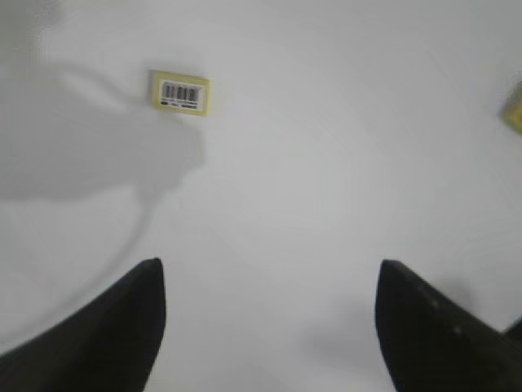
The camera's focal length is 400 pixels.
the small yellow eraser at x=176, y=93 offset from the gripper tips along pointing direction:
14 centimetres
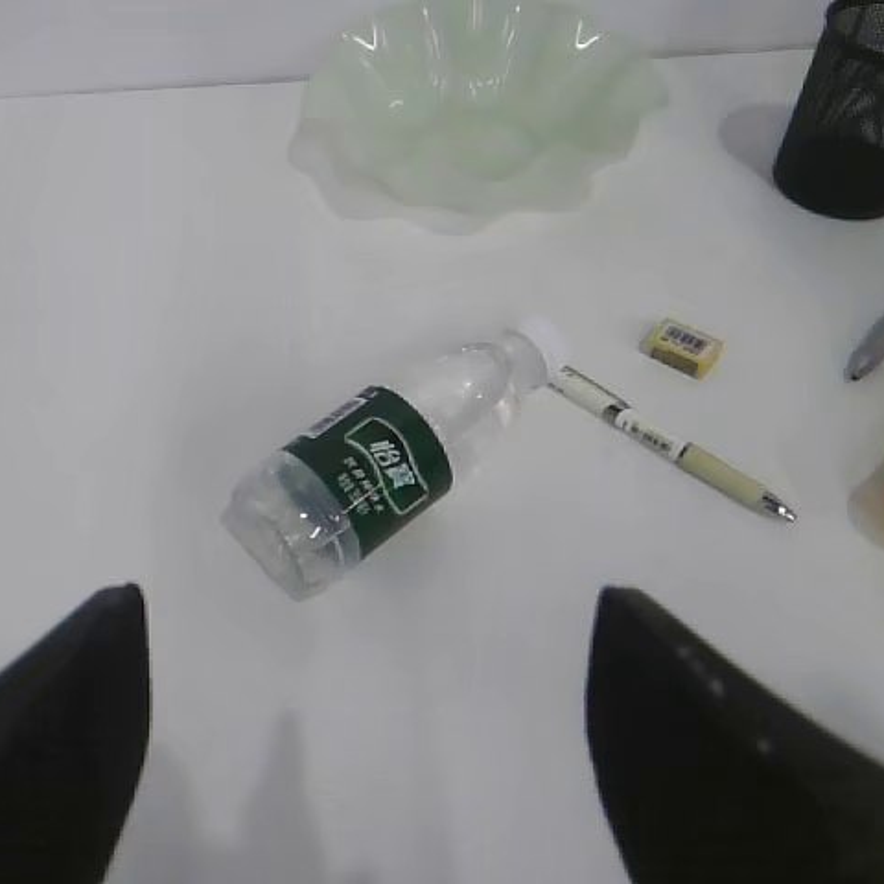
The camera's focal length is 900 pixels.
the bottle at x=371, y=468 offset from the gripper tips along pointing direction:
23 centimetres
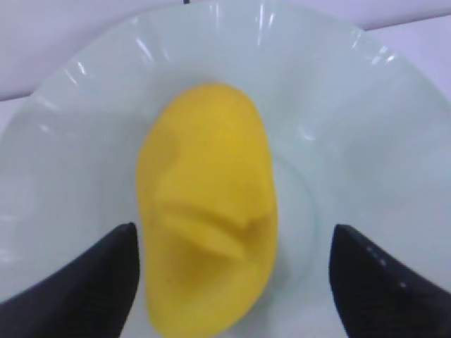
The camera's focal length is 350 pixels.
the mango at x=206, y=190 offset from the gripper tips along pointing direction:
2 centimetres
